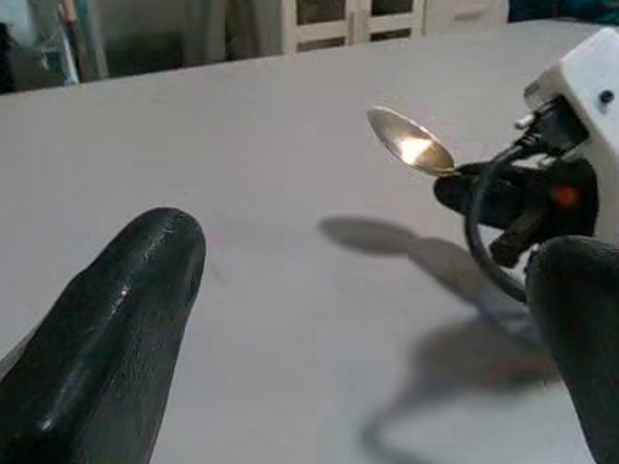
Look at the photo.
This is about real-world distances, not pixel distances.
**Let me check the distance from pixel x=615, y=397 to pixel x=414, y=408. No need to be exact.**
6 in

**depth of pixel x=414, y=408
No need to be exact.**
9 in

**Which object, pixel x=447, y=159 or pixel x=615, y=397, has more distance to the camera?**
pixel x=447, y=159

